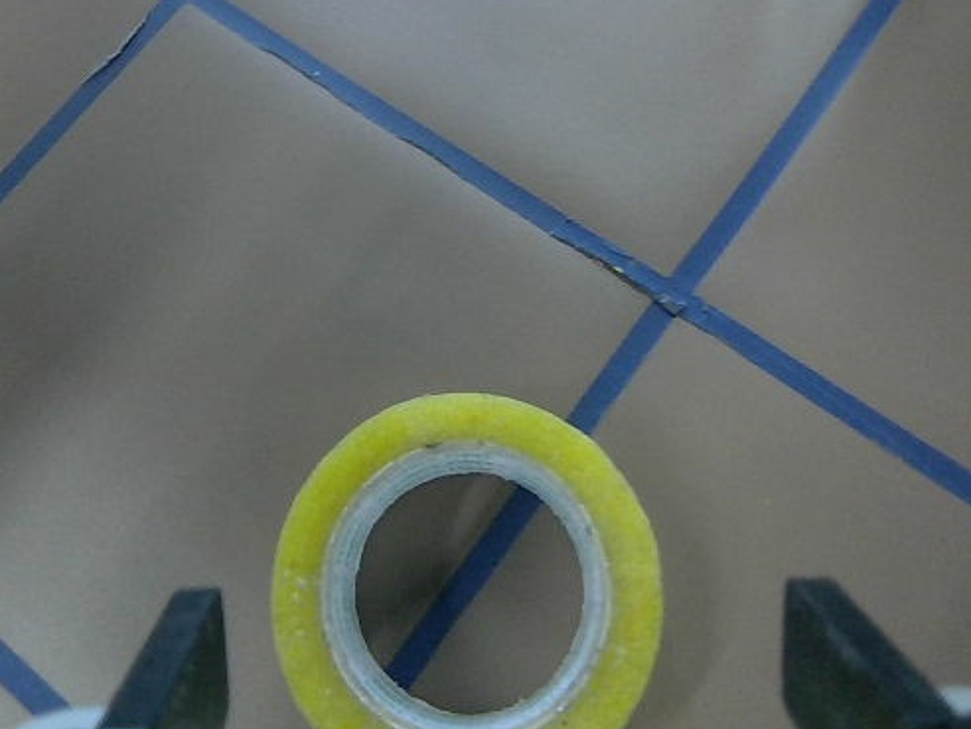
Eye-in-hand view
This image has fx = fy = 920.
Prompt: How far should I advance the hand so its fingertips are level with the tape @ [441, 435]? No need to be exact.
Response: 5 in

